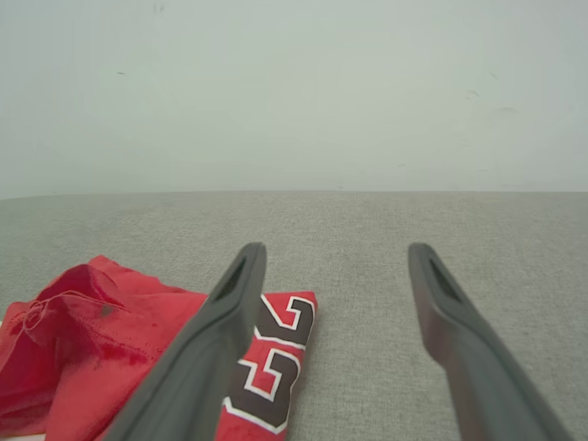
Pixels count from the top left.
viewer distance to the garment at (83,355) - 21.9 cm.
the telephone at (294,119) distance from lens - Not found.
